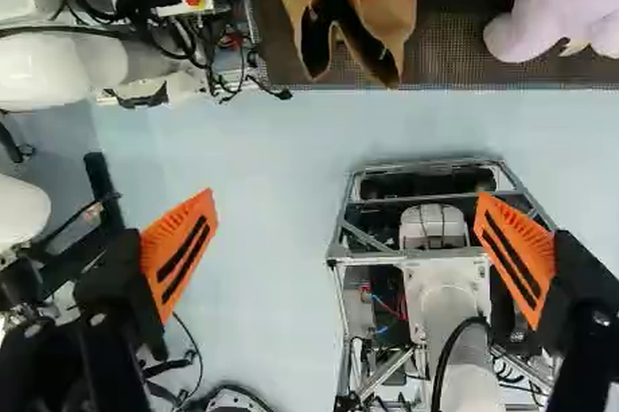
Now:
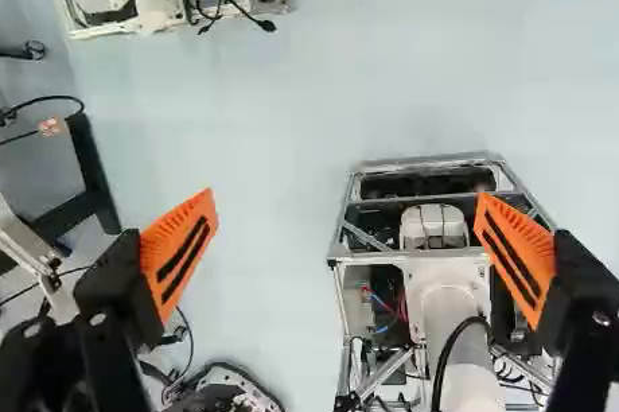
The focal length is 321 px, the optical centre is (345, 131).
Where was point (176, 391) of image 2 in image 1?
[185, 410]
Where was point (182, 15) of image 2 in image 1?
[205, 89]
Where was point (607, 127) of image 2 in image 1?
[605, 178]
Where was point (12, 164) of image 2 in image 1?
hidden
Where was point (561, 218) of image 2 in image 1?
hidden
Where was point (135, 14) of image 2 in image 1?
[166, 99]
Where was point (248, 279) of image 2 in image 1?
[257, 308]
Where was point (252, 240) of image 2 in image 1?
[262, 271]
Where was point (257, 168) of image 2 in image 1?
[268, 206]
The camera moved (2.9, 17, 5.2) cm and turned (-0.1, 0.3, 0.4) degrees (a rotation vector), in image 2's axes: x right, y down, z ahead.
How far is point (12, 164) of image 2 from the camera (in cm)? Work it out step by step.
In image 1: hidden, so can't triangulate
Depth ≈ 157.9 cm
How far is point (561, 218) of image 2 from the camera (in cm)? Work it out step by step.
In image 1: hidden, so can't triangulate
Depth ≈ 119.8 cm
